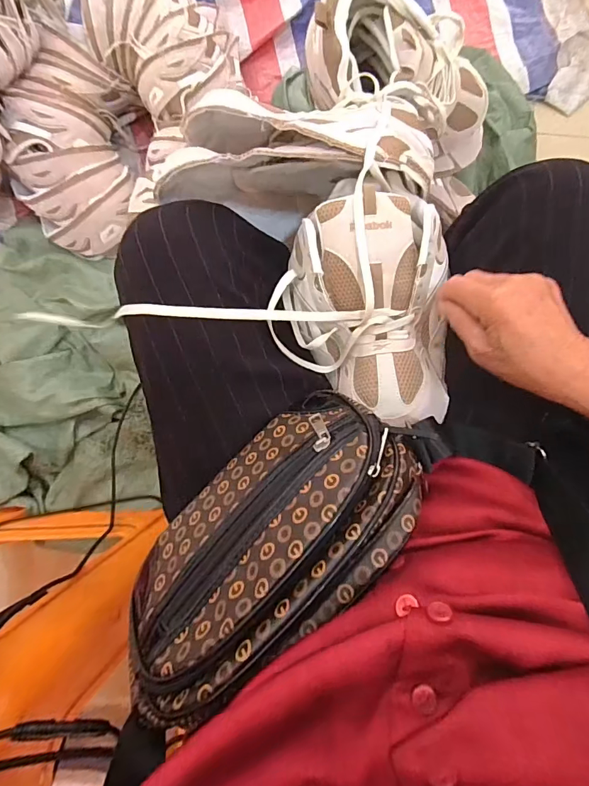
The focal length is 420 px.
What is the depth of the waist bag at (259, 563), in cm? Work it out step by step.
Endpoints: (406, 437), (135, 710)
Physical size ≈ 27.3 cm
Size in pixels = √((406 − 135)² + (710 − 437)²) = 385 px
Depth = focal length × physical size ÷ size in pixels = 420 × 27.3 ÷ 385 = 29.8 cm
